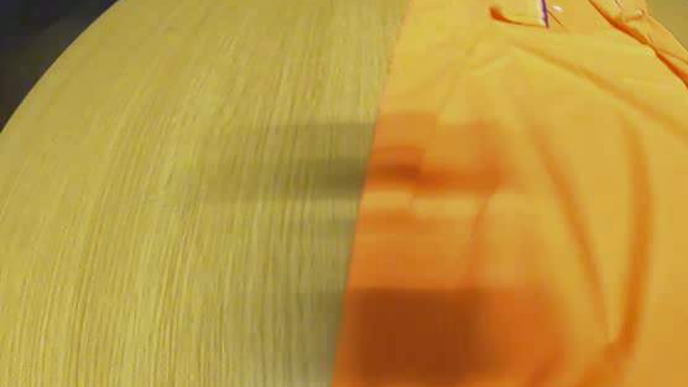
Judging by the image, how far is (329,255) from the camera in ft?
0.541

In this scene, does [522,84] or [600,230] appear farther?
[522,84]

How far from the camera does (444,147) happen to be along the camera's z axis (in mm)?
195

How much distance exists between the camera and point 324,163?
0.195m

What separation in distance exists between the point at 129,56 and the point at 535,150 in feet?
1.077

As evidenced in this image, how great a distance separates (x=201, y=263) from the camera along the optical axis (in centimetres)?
16.8

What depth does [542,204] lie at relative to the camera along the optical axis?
170 mm

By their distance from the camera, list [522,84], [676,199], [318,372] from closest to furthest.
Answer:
[318,372]
[676,199]
[522,84]

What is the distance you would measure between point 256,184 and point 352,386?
0.115 m

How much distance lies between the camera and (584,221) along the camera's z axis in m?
0.163

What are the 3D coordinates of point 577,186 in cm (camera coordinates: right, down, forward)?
(11.6, -0.9, 17.6)

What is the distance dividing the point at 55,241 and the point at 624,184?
31.8 cm

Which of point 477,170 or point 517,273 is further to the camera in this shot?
point 477,170

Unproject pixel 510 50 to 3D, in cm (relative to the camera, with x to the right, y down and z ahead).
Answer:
(11.3, -12.1, 24.8)

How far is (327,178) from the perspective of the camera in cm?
19.0

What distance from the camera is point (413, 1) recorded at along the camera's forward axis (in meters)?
0.296

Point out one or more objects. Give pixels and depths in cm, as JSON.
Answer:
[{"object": "wooden table", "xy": [141, 214], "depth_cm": 18.7}, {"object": "orange polo shirt", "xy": [574, 226], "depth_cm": 16.2}]

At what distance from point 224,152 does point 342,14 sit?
176 mm
